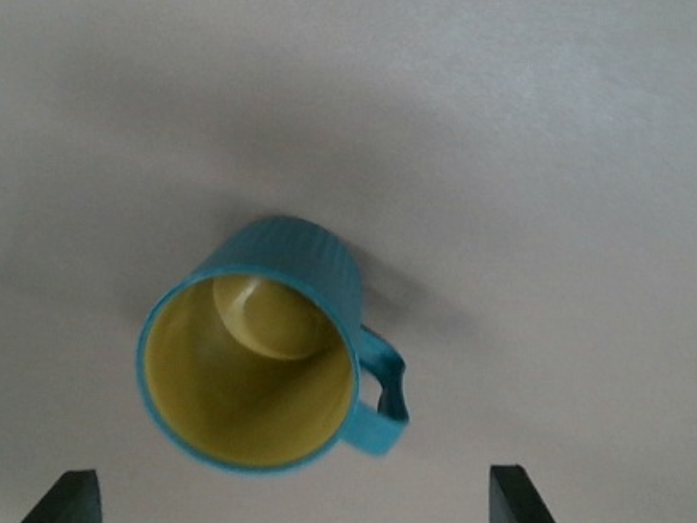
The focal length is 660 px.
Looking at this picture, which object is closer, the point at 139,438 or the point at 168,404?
the point at 168,404

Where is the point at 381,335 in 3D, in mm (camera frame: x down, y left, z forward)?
(36, -16, 328)

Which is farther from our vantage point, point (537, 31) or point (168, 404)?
point (537, 31)

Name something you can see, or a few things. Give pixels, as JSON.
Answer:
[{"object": "handle", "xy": [380, 390]}]

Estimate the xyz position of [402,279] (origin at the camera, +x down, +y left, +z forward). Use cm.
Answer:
(0.8, -2.6, 32.0)

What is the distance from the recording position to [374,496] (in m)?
0.355

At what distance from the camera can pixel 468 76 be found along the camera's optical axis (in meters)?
0.291

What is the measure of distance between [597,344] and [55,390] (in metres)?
0.279

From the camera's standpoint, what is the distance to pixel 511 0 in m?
0.280

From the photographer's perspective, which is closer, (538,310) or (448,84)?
(448,84)

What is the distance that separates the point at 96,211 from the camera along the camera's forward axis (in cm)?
32.2

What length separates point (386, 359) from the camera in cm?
31.0

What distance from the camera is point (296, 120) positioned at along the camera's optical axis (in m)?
0.302

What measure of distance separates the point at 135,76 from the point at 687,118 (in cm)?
24.9

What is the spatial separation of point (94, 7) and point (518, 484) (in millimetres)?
271

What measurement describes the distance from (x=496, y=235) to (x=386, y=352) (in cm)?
7.5

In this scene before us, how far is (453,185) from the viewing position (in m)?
0.305

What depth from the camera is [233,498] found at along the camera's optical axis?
14.25 inches
